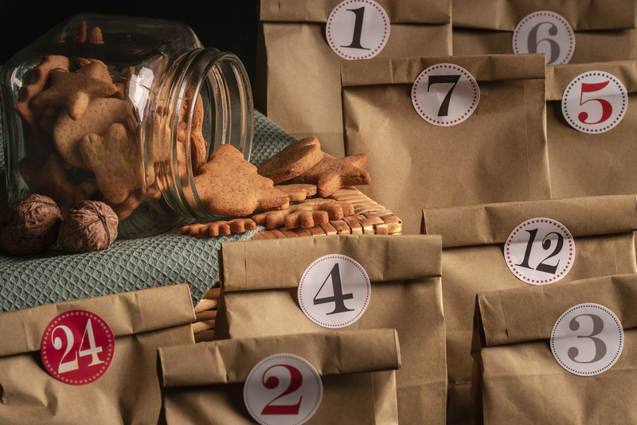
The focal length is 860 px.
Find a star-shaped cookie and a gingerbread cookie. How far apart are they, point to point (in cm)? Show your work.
Star-shaped cookie: at (336, 173), depth ~ 50.9 cm
Gingerbread cookie: at (304, 215), depth ~ 46.5 cm
Offset across the image ~ 3.0 cm
Depth offset = 50.9 - 46.5 = 4.4 cm
Total distance = sqrt(offset across the image**2 + depth offset**2) = sqrt(3.0**2 + 4.4**2) = 5.3 cm
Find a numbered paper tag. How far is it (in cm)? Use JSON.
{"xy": [77, 347], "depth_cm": 39.2}
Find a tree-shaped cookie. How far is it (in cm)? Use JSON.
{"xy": [235, 185], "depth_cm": 48.7}
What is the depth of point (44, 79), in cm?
45.1
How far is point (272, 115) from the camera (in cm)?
57.8
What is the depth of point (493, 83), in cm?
49.9
